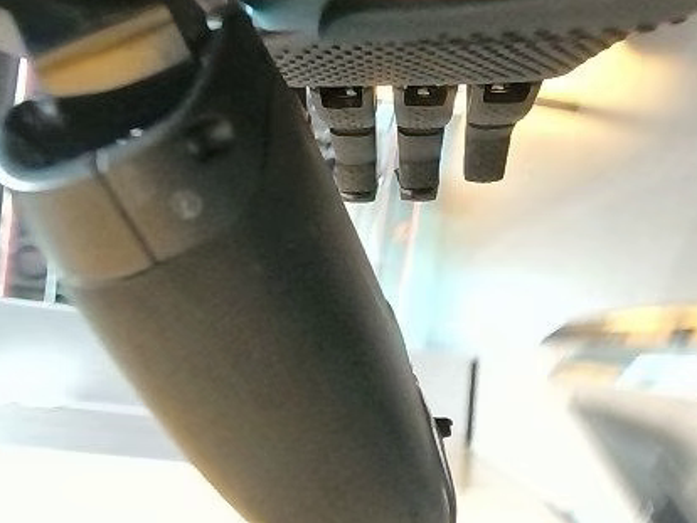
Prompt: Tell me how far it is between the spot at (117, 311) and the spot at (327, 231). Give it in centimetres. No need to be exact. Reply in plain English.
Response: The spot at (117, 311) and the spot at (327, 231) are 3 cm apart.

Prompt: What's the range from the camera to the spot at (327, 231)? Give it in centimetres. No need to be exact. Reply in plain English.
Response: Relative to the camera, the spot at (327, 231) sits at a depth of 7 cm.

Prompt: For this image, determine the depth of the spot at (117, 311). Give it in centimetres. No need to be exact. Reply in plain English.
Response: The estimated depth of the spot at (117, 311) from the camera is 6 cm.

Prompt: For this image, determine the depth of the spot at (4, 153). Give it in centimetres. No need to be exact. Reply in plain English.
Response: The camera sees the spot at (4, 153) at a depth of 7 cm.

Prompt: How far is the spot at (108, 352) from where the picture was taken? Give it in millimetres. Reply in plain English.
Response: From the lens, the spot at (108, 352) is about 76 mm away.

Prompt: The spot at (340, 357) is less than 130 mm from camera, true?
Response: Yes.

